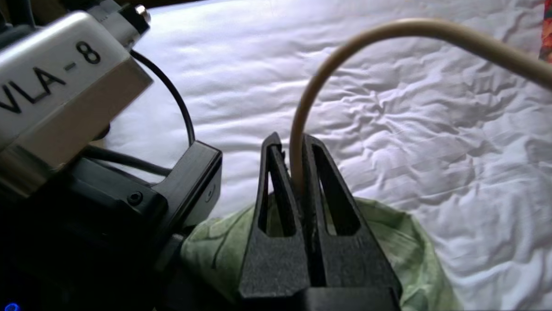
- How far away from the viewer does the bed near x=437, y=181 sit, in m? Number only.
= 0.553
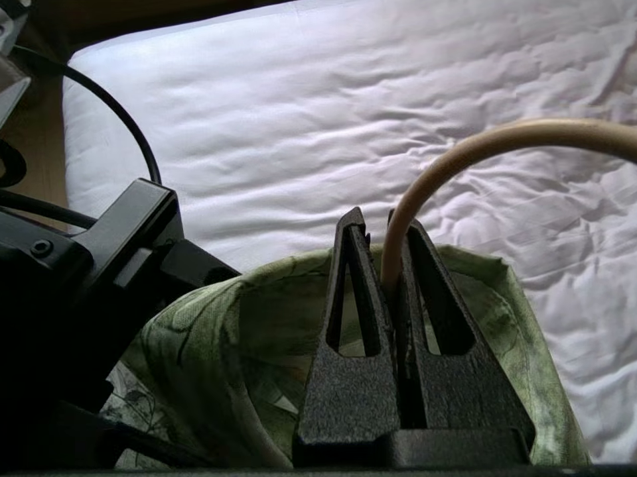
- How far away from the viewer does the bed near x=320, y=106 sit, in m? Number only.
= 0.643
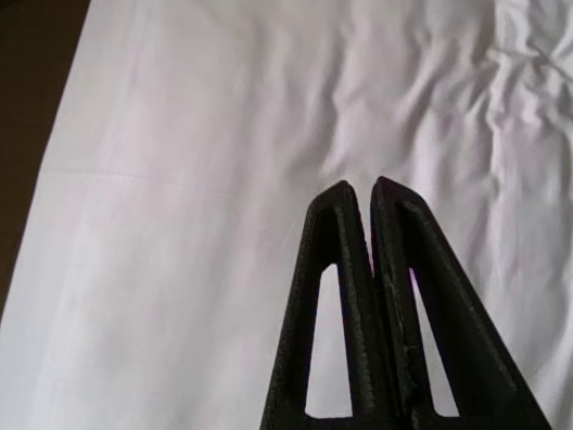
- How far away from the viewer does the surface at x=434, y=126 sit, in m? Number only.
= 0.565
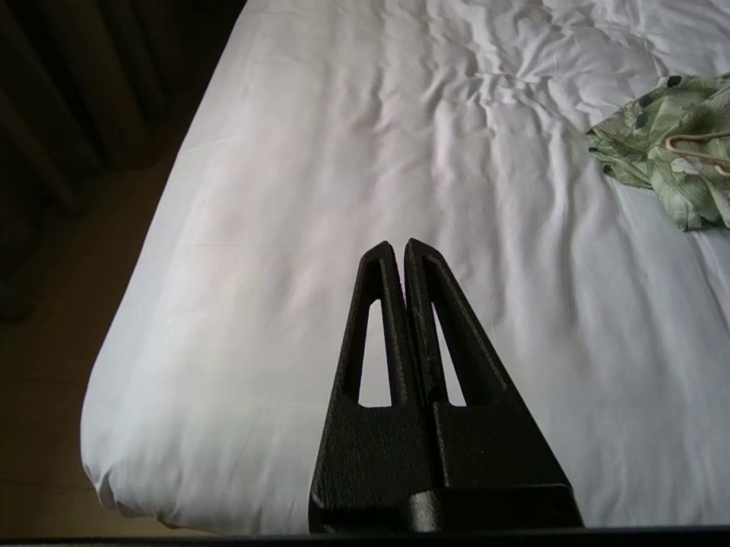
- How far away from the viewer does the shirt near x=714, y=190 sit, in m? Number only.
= 0.450
